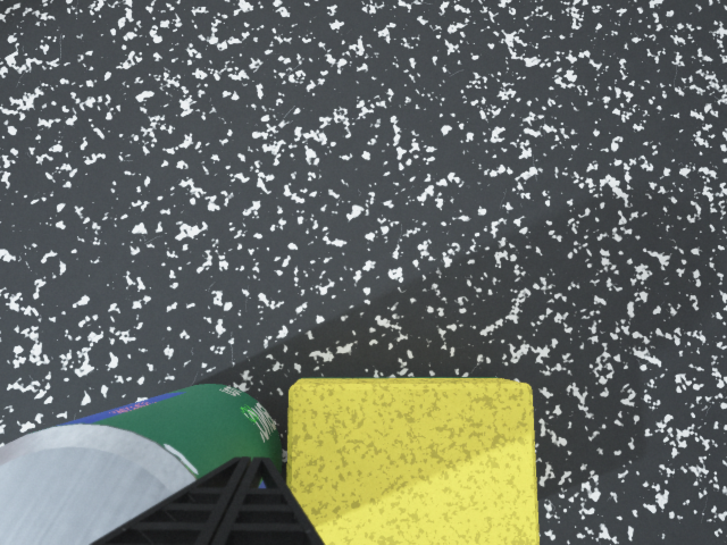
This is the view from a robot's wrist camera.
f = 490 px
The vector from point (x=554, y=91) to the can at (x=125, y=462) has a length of 25.2 centimeters.
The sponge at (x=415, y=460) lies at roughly 18.7 centimeters from the camera.
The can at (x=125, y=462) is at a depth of 10.6 centimeters.
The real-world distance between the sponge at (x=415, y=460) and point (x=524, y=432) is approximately 4.4 centimeters.
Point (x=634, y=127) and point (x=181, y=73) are 23.3 centimeters apart.
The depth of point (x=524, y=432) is 19.1 centimeters.
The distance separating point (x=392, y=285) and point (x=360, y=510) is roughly 9.9 centimeters.
